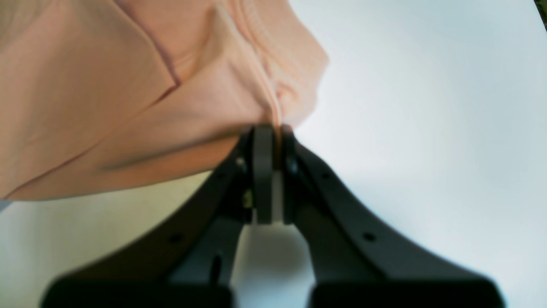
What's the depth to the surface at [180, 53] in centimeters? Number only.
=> 12.7
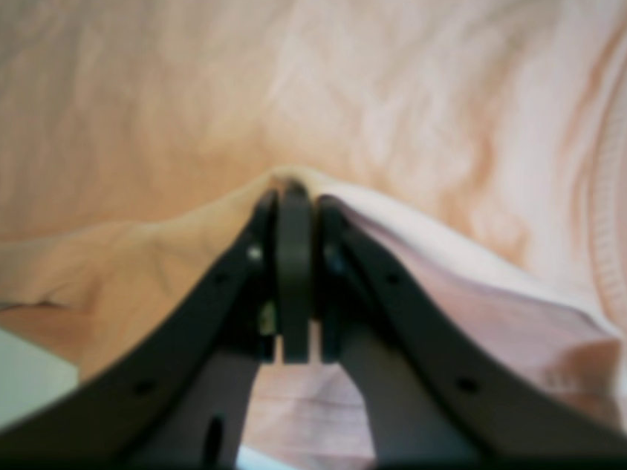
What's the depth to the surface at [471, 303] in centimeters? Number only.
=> 15.2
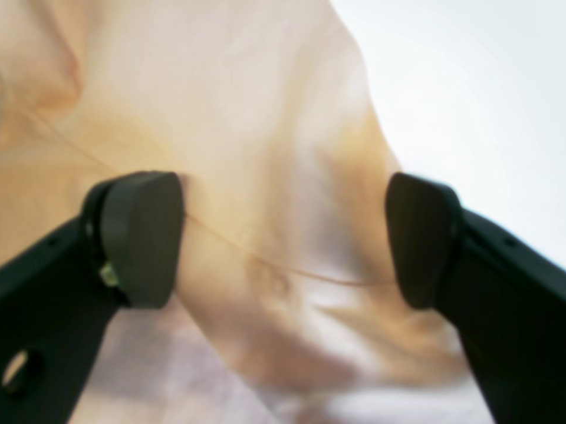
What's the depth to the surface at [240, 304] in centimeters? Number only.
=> 9.7
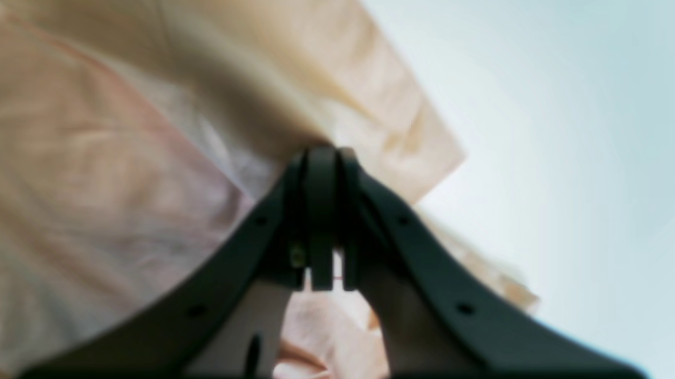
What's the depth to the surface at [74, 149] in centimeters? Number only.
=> 16.1
